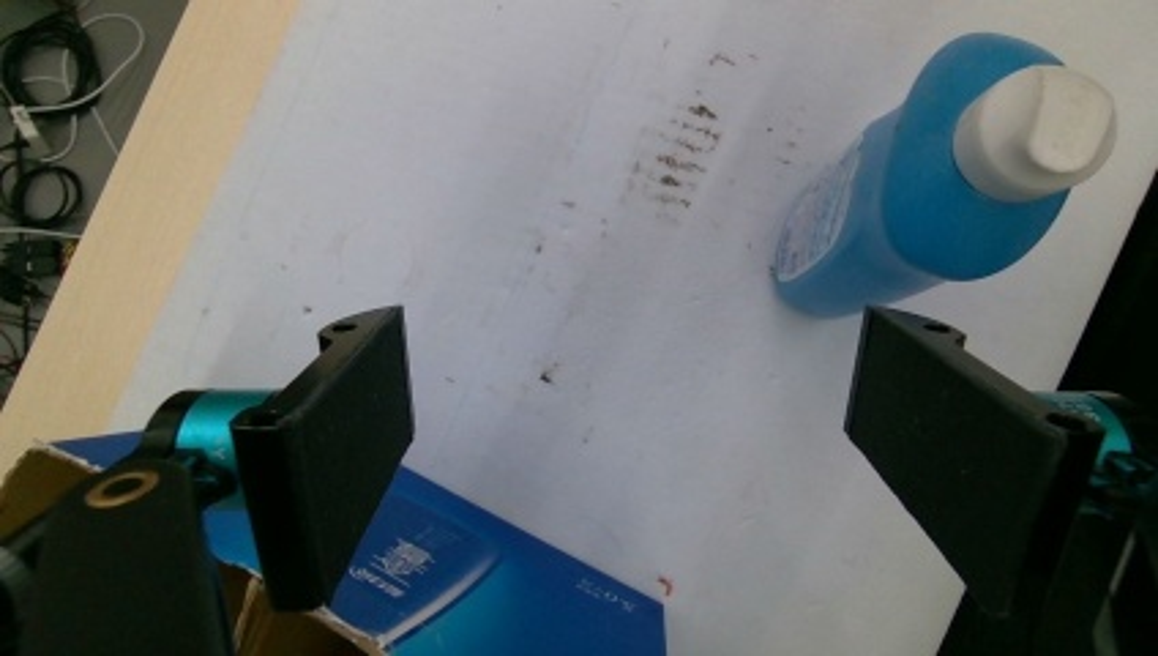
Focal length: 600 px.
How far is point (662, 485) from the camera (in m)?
0.34
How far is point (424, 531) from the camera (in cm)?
27.9
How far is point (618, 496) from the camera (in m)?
0.34
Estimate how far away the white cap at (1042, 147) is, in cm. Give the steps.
Real span ≈ 3.1 cm
Edges: (1007, 77), (1062, 187)
Apparent span = √((1062 - 1007)² + (187 - 77)²) = 123 px
Depth = focal length · real span / apparent span = 600 · 3.1 / 123 = 15.1 cm
